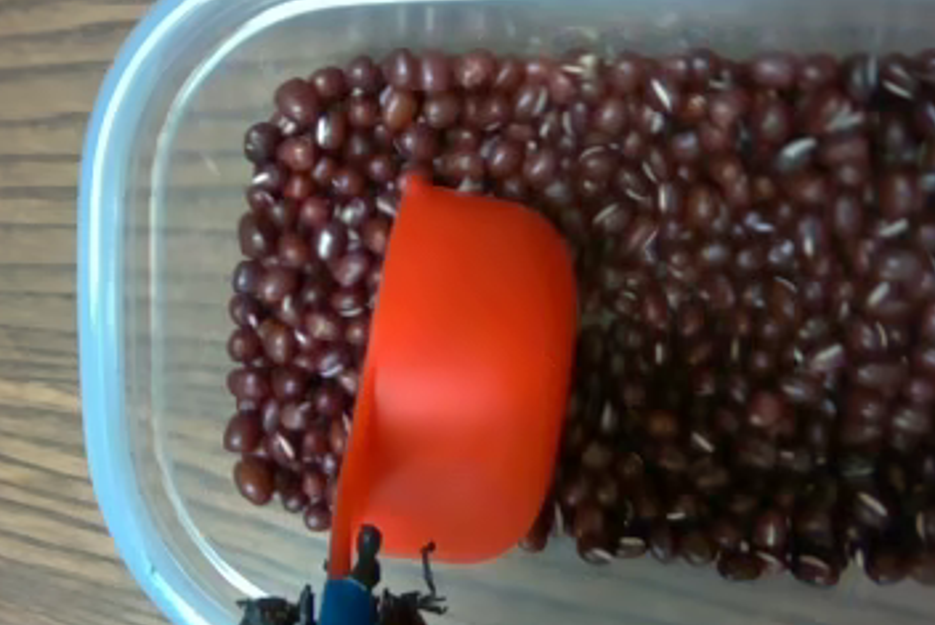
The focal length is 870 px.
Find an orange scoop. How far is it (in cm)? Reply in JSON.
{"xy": [471, 333], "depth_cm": 12.0}
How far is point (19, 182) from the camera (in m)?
0.220
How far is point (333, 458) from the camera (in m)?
0.159
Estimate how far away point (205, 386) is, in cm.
21.5
